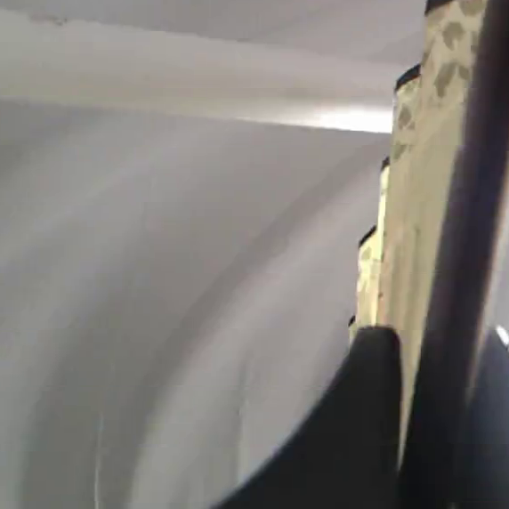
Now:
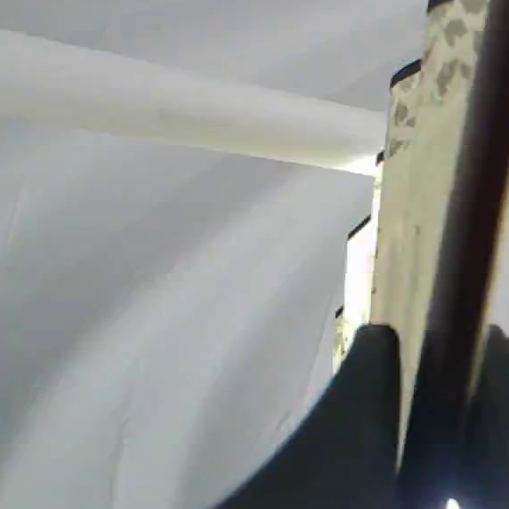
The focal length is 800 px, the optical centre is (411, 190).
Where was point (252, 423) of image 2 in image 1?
hidden
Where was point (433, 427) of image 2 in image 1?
on the gripper
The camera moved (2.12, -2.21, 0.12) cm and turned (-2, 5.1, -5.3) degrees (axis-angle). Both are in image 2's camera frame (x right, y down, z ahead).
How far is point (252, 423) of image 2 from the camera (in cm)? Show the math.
In image 1: hidden, so can't triangulate
Estimated depth ≈ 141.7 cm
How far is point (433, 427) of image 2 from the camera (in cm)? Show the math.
In image 1: it moves with the camera, so can't triangulate
Estimated depth ≈ 9.8 cm
